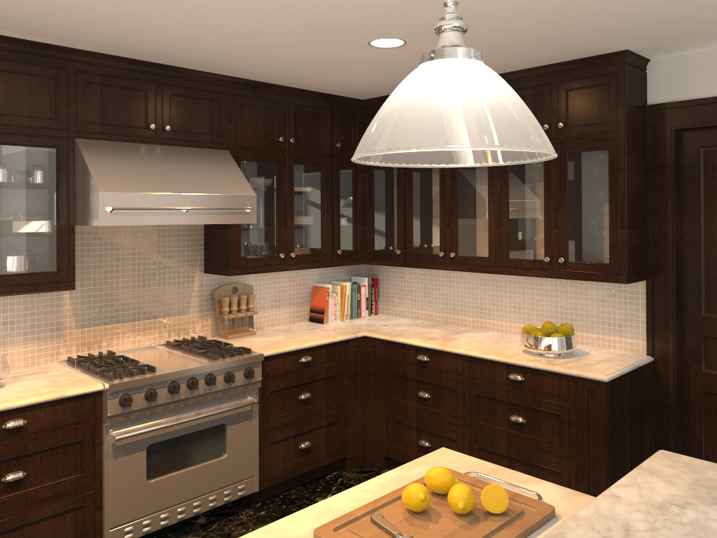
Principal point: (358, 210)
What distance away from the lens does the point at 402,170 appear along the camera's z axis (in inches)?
175

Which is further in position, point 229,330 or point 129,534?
point 229,330

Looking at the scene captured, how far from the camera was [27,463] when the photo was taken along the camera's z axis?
9.10 ft

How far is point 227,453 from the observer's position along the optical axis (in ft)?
11.4

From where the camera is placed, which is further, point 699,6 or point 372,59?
point 372,59

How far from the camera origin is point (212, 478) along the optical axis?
341 centimetres

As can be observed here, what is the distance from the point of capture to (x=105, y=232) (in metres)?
3.62

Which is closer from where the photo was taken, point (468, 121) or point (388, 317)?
point (468, 121)

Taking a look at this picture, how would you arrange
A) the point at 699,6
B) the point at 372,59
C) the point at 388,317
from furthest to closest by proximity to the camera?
the point at 388,317
the point at 372,59
the point at 699,6

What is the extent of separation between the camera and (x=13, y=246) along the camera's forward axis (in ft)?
9.89

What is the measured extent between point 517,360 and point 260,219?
182cm

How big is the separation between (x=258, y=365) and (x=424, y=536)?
2.20 metres

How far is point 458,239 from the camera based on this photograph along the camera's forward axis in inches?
162

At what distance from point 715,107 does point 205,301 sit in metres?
3.23

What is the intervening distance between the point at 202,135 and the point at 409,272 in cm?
194

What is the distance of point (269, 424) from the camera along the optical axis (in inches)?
146

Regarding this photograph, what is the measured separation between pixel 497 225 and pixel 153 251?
84.6 inches

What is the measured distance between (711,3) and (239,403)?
306 cm

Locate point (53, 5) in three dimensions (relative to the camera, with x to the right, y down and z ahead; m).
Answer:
(-1.26, -0.85, 2.55)

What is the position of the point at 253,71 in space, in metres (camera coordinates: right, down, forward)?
(-0.64, -0.84, 3.74)

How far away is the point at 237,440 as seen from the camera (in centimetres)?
352

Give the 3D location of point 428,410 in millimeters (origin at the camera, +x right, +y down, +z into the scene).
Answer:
(438, 1260, 3891)

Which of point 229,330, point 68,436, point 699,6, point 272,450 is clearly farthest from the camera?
point 229,330
